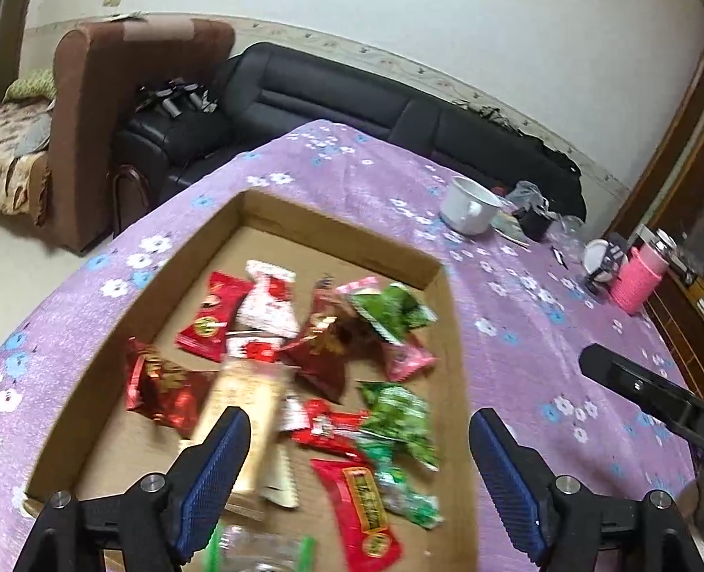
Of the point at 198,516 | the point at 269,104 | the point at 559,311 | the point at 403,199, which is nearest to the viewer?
the point at 198,516

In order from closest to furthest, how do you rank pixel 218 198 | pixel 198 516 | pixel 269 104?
pixel 198 516
pixel 218 198
pixel 269 104

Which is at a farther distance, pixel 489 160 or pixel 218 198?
pixel 489 160

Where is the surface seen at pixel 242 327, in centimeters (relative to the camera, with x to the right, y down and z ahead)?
(-7.3, 2.7, 22.6)

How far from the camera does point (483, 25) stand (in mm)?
1281

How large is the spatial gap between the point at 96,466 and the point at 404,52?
1.845m

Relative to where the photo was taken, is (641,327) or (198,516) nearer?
(198,516)

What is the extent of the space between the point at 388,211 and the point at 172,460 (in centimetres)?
39.2

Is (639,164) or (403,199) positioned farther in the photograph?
(639,164)

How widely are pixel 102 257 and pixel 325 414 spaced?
0.215 meters

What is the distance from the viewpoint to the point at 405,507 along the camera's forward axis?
0.163 m

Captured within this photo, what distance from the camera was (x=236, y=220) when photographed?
314 millimetres

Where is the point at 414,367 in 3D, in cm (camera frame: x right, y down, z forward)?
(4.5, 5.8, 24.7)

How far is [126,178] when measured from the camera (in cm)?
109.8

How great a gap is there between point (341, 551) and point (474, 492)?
3.05 inches

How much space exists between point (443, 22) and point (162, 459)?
1.876 m

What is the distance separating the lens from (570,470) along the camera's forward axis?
0.231 metres

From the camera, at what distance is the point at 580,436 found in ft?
0.875

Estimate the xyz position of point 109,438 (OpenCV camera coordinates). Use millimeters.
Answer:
(-131, 78, 143)

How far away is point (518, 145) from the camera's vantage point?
142.9cm

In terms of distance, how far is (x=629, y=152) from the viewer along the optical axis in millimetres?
1424

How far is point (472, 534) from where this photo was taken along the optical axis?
5.42 inches

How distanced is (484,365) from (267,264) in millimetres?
208
